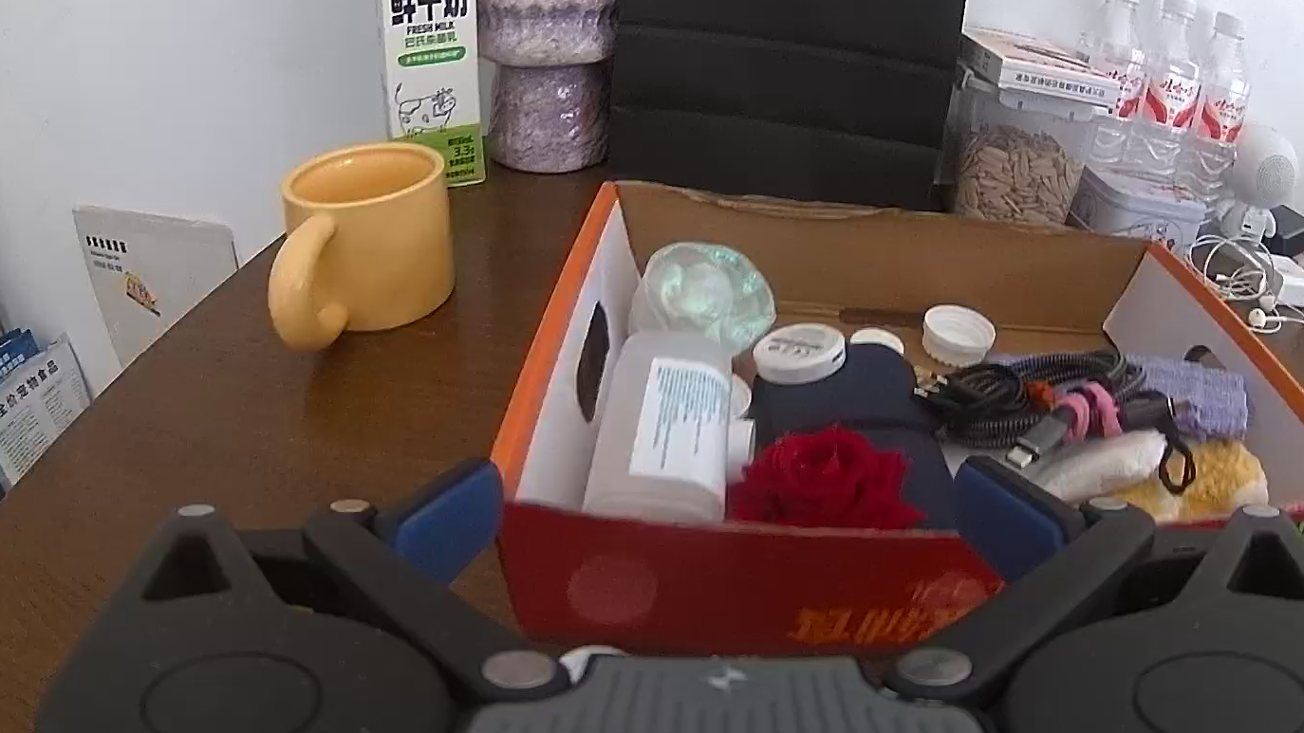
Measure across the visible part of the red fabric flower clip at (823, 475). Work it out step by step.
True span ≈ 5.1 cm
Opposite edges: (745, 474), (903, 478)
Apparent span = √((903 - 745)² + (478 - 474)²) = 158 px
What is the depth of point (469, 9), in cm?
47.3
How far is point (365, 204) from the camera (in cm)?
31.7
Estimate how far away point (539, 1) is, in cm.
48.5
